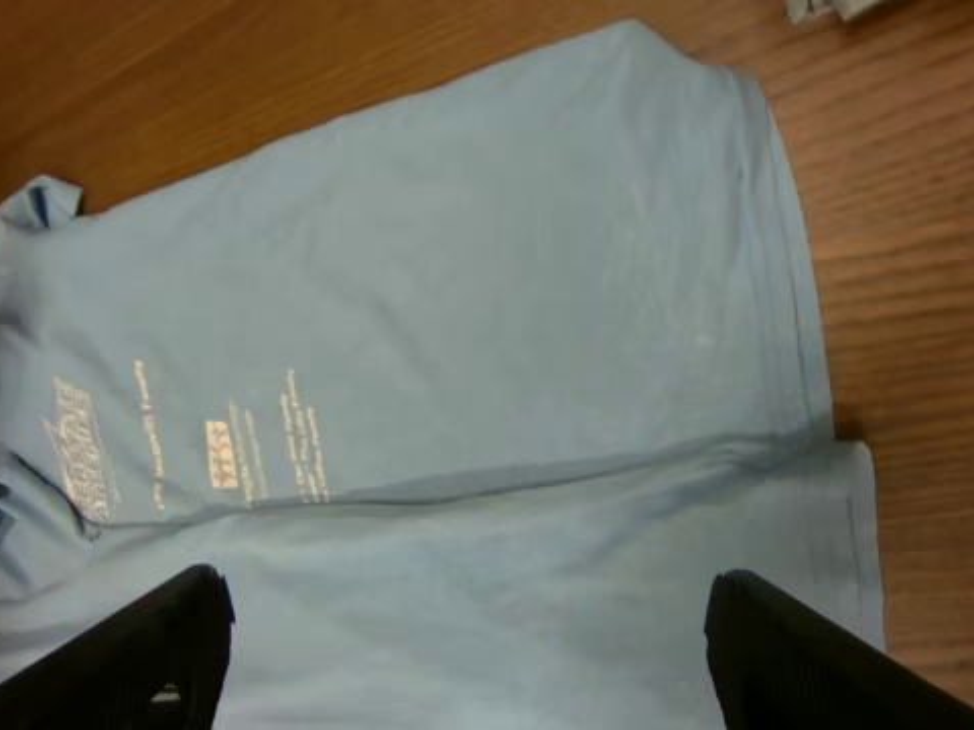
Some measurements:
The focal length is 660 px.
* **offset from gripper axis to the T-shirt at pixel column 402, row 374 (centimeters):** left: 3.5, then down: 7.9
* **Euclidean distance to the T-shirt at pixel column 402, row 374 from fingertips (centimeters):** 25.7
